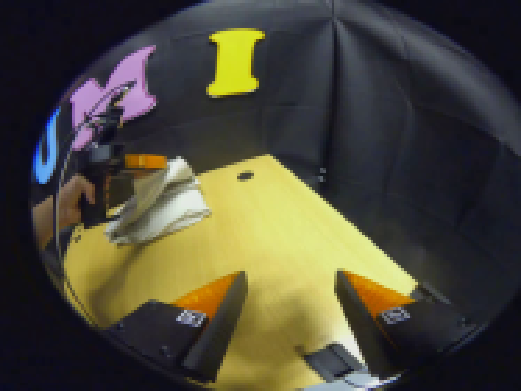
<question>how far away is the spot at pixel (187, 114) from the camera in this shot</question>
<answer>46.4 cm</answer>
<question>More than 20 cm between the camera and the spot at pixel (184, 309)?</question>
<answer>No</answer>
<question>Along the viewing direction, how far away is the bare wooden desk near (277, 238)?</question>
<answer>31.6 cm</answer>
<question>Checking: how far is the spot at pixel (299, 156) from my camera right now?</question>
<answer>67.4 cm</answer>
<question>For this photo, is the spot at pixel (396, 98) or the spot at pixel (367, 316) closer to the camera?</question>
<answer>The spot at pixel (367, 316)</answer>
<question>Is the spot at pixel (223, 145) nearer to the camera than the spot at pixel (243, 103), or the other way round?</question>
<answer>The spot at pixel (243, 103)</answer>
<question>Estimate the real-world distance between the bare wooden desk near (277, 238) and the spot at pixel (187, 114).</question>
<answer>49.3 cm</answer>
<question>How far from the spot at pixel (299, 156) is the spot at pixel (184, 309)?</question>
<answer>68.2 cm</answer>
